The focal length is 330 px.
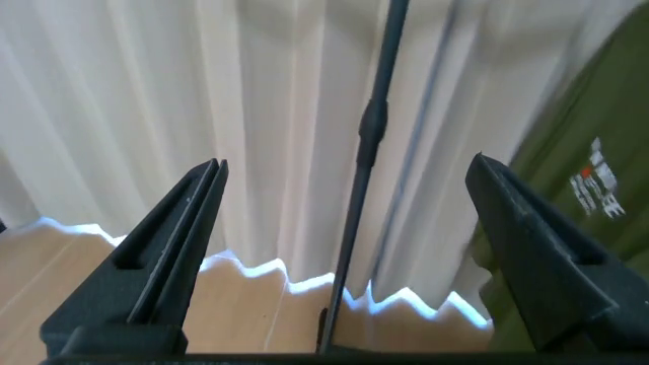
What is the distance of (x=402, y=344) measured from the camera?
3.163 ft

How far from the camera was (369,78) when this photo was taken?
0.56 m

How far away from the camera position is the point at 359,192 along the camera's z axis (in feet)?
1.65

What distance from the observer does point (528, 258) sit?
0.359 ft
